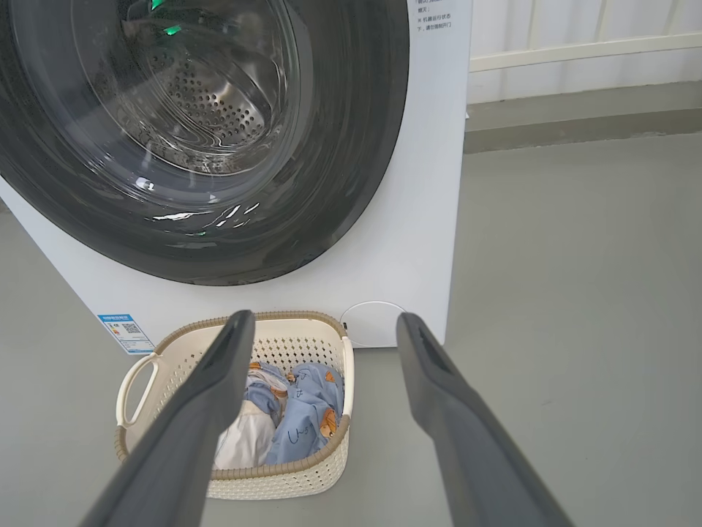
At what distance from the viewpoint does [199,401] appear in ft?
0.242

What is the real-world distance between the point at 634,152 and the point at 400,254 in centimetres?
92.7

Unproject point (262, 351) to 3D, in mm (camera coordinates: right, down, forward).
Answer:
(-136, 136, 553)

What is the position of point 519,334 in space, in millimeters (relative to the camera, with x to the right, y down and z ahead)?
(269, 113, 609)

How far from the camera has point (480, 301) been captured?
674 mm

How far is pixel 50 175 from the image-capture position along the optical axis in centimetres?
39.3

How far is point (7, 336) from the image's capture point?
0.758 m

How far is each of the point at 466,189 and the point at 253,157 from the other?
2.284 ft

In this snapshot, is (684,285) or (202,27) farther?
(684,285)

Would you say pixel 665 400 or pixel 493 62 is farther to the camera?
pixel 493 62

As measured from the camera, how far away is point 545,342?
1.938 feet

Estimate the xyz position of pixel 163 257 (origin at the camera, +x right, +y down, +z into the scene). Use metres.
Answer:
(-0.240, -0.008, 0.448)

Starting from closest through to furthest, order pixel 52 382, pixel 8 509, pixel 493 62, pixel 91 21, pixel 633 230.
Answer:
1. pixel 91 21
2. pixel 8 509
3. pixel 52 382
4. pixel 633 230
5. pixel 493 62

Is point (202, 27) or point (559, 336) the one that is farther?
point (559, 336)

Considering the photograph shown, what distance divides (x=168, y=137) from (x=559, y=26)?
1.127 metres

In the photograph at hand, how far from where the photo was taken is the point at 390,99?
321 mm

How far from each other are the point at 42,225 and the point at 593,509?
768 millimetres

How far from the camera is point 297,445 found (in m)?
0.415

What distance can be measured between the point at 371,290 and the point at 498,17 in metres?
0.976

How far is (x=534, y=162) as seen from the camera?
1.053m

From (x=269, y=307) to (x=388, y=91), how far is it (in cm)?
34.7

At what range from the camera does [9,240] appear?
1151 mm

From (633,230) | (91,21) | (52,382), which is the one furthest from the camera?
(633,230)
